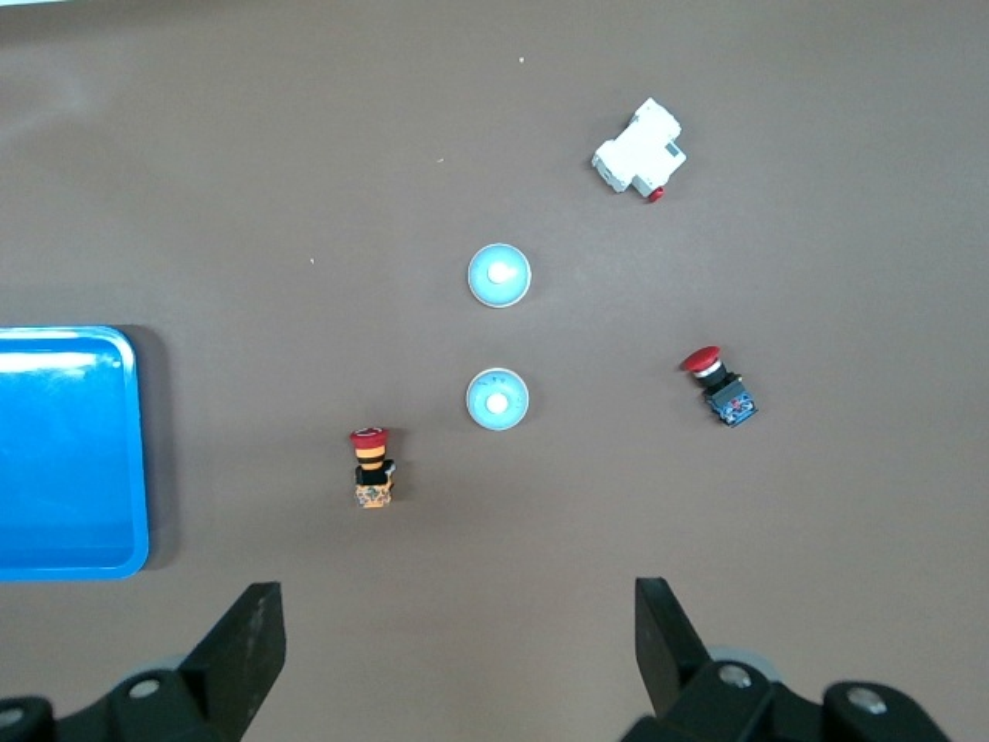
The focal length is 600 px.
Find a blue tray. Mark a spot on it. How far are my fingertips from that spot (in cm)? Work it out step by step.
Where the fingertips would meet: pixel (458, 591), depth ~ 16.4 cm
Blue tray: pixel (73, 503), depth ~ 64.0 cm
Forward = object depth - fingertip depth = 64.0 - 16.4 = 47.6 cm
Right of the fingertips ~ -44.8 cm
Down from the fingertips ~ 8.0 cm
Straight-line distance = sqrt(forward**2 + right**2 + down**2) = sqrt(47.6**2 + (-44.8)**2 + 8.0**2) = 65.9 cm
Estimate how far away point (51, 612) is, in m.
0.654
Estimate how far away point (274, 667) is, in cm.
14.2
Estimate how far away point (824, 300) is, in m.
0.605
